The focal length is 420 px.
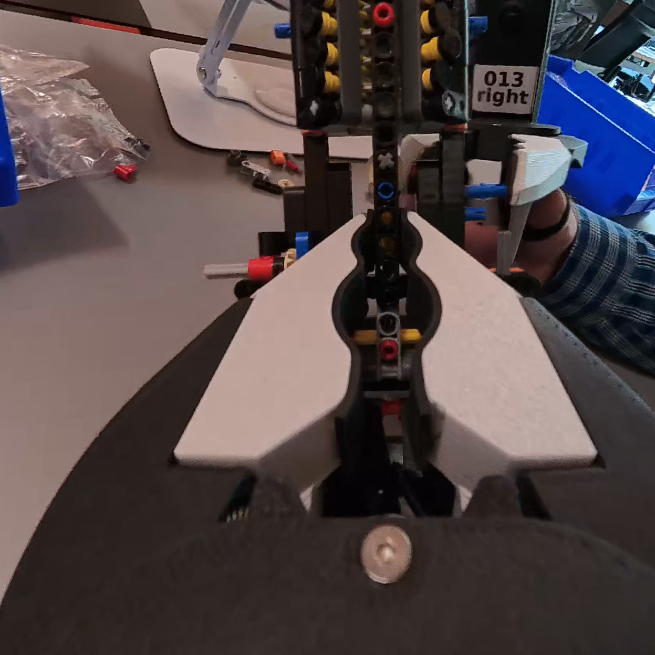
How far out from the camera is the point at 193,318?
0.247m

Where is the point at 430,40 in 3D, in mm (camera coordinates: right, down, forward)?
(30, -85, 110)

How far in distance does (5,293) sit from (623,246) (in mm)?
373

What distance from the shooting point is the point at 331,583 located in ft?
0.172

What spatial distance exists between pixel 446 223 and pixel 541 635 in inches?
4.73

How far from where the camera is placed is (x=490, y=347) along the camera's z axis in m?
0.080

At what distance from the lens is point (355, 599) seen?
0.051m

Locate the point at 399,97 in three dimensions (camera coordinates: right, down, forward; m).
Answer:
(0.021, -0.066, 0.111)

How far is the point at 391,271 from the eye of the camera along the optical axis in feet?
0.428

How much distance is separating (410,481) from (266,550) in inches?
4.23

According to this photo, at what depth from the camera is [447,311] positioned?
0.089 metres

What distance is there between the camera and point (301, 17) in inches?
4.34

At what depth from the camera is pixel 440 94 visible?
111 millimetres

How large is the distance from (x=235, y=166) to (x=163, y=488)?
311mm

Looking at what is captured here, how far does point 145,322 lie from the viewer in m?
0.238

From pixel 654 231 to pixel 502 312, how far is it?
1.998ft

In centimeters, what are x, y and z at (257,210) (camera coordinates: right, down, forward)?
(-4.9, -8.9, 31.3)
